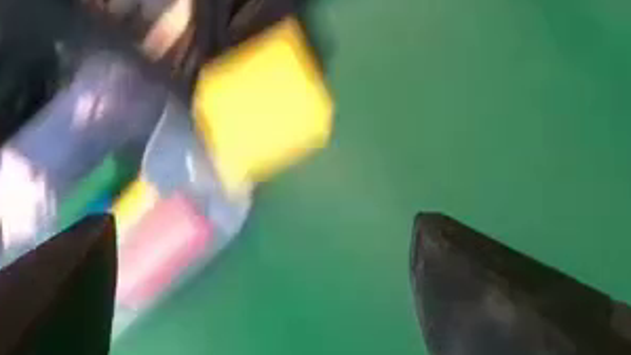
1. At what distance from the camera does the spot at pixel (x=610, y=32) appear? Use a full sentence.
The spot at pixel (x=610, y=32) is at a depth of 12 inches.
2. which one is more distant the spot at pixel (x=100, y=269) or the spot at pixel (x=332, y=180)
Use a full sentence.
In terms of distance to the camera, between the spot at pixel (x=100, y=269) and the spot at pixel (x=332, y=180) the larger belongs to the spot at pixel (x=332, y=180).
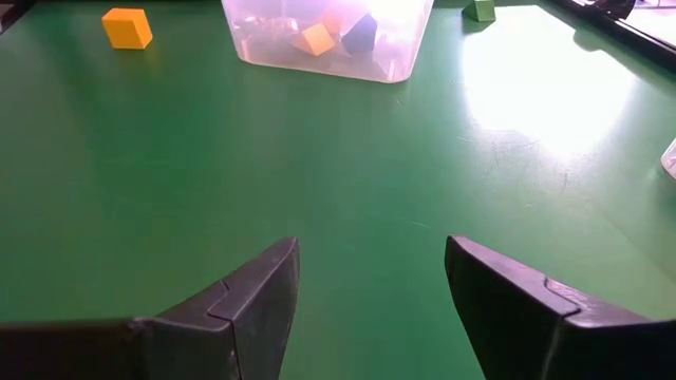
3. At what distance from the camera does the spot at pixel (x=148, y=298) appear? Use a full sentence.
The spot at pixel (x=148, y=298) is at a depth of 7 inches.
4. which one is more distant the spot at pixel (x=285, y=73) or the spot at pixel (x=32, y=173)
Use a full sentence.
In terms of distance to the camera, between the spot at pixel (x=285, y=73) and the spot at pixel (x=32, y=173) the larger belongs to the spot at pixel (x=285, y=73).
